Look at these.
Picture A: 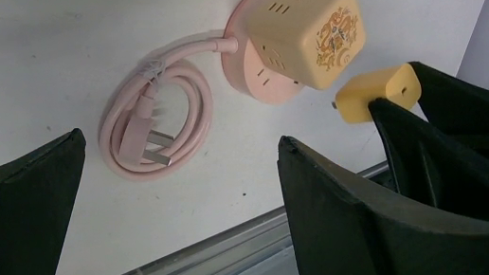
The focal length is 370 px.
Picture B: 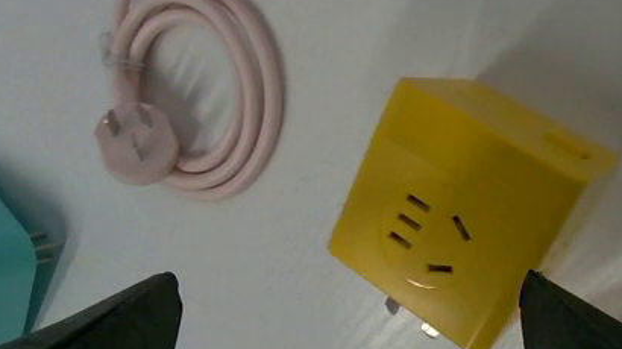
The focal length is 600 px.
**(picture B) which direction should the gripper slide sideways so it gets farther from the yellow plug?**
left

